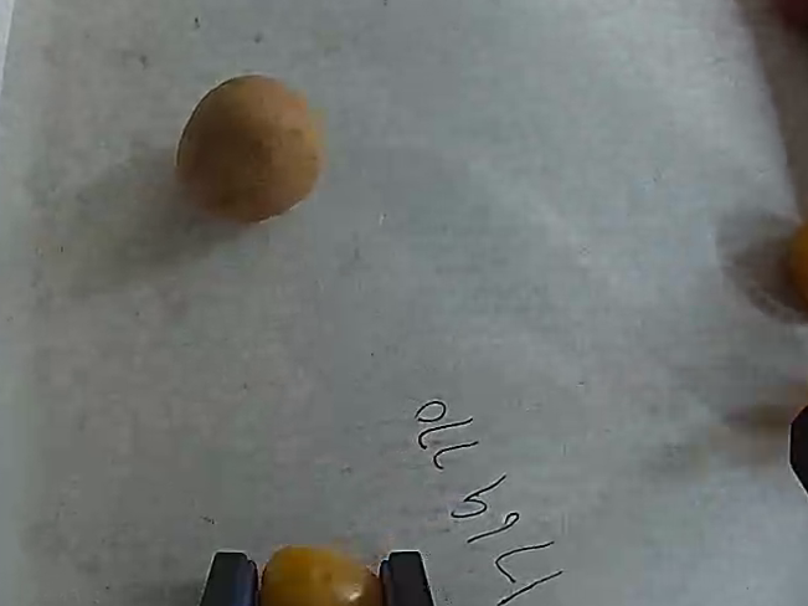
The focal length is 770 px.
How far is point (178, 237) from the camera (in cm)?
13.8
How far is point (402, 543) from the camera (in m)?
0.132
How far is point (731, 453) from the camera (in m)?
0.136
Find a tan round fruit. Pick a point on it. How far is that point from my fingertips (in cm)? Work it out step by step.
Where the fingertips would meet: pixel (317, 577), depth ~ 13.1 cm
Tan round fruit: pixel (252, 144), depth ~ 11.8 cm
Forward = object depth - fingertip depth = 11.8 - 13.1 = -1.3 cm
Right of the fingertips ~ -1.0 cm
Down from the fingertips ~ -7.2 cm
Straight-line distance = sqrt(forward**2 + right**2 + down**2) = sqrt((-1.3)**2 + (-1.0)**2 + (-7.2)**2) = 7.4 cm
